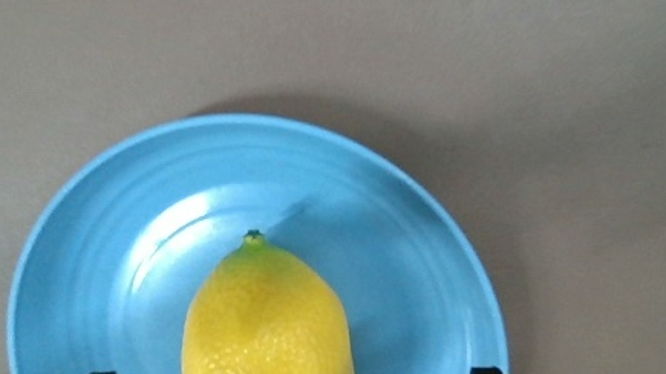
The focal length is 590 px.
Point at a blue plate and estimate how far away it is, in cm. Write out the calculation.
Position in the image: (123, 247)
Edges: (8, 321), (501, 321)
Span in the image = 501 - 8 = 493 px
Real span ≈ 18.9 cm
Depth = focal length · real span / span in the image = 590 · 18.9 / 493 = 22.6 cm
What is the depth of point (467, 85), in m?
0.226
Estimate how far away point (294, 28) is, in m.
0.229
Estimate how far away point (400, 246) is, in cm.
22.7
